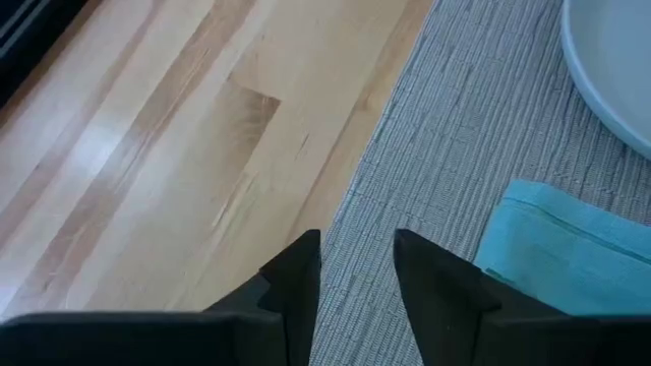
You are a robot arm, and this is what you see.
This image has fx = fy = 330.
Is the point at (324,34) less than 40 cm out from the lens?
yes
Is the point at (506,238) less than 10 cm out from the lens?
no
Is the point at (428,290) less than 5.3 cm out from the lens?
no
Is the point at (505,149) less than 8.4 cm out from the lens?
no
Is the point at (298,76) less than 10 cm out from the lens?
no
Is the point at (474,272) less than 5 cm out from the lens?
no
